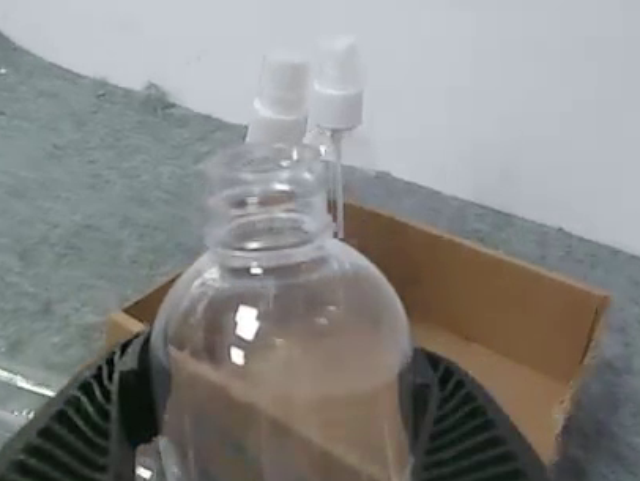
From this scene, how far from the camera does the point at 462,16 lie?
466 mm

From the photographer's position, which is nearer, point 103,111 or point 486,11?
point 486,11

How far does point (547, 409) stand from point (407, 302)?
0.086 meters

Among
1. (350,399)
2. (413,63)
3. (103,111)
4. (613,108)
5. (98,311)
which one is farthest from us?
(103,111)

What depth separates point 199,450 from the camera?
0.383ft

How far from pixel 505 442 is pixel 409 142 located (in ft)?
1.444

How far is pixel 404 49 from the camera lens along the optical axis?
19.52 inches

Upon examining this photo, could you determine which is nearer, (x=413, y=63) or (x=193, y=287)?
(x=193, y=287)

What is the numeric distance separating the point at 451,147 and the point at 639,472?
0.259 m

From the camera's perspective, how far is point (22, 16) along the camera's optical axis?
26.46 inches

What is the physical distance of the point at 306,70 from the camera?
0.268m

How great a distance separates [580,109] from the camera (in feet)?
1.493

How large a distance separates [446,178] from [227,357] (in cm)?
42.9

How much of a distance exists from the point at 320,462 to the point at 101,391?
0.119ft

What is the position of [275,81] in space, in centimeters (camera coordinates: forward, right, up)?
(26.7, -1.7, 6.1)

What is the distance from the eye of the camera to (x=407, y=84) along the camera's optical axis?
0.506m

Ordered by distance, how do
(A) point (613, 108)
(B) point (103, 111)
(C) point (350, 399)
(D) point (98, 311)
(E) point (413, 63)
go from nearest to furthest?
(C) point (350, 399) < (D) point (98, 311) < (A) point (613, 108) < (E) point (413, 63) < (B) point (103, 111)

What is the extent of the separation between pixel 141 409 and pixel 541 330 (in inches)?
10.60

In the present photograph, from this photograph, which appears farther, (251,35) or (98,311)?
(251,35)

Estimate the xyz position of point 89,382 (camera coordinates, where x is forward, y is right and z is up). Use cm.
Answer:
(10.9, -3.6, -2.2)

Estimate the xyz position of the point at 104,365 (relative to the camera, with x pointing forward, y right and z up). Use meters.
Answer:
(0.115, -0.035, -0.020)

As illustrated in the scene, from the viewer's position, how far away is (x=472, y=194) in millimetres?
518

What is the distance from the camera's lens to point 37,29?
66.9 cm
